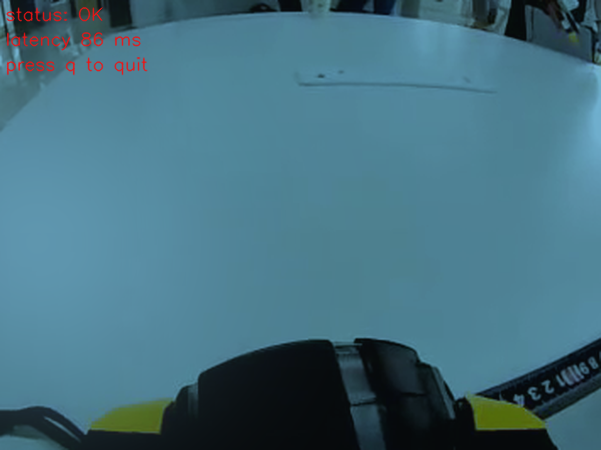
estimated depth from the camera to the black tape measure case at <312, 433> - 2.6 inches
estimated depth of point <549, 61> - 31.0 inches
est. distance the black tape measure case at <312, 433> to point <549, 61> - 45.3 inches
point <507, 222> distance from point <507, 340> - 4.3 inches
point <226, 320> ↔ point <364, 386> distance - 4.8 inches
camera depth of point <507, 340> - 6.7 inches
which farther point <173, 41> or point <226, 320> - point <173, 41>
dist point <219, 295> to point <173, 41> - 25.9 inches
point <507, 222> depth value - 9.6 inches
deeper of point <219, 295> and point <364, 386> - point <219, 295>
